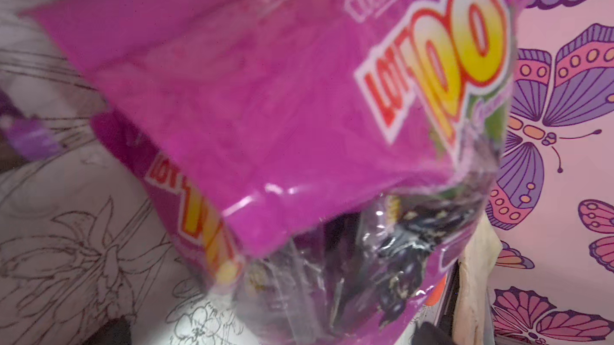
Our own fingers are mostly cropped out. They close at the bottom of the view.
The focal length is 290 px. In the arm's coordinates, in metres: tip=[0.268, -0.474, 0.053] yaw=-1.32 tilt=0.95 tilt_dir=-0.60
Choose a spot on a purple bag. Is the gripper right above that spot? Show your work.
Purple bag: pixel (300, 66)
Spot straight below the gripper: (271, 337)
Error right in the picture ≈ -0.036 m, after correcting for the viewing angle (in raw pixels, the point is right of the landing spot)
Error up in the picture ≈ 0.062 m
Picture right, in the arm's axes = (cos(yaw), sin(yaw)) = (cos(-1.32), sin(-1.32)) = (0.248, -0.969)
Picture up, in the arm's axes = (-sin(yaw), cos(yaw)) = (0.969, 0.248)
Move = error right × picture right + error up × picture up = -0.036 × (0.248, -0.969) + 0.062 × (0.969, 0.248) = (0.051, 0.050) m
Goal = tip + move = (0.268, -0.474) + (0.051, 0.050) = (0.319, -0.424) m
Distance to move = √(0.051² + 0.050²) = 0.071 m
Lined up (within 0.02 m)? 0.071 ≥ 0.02, so no
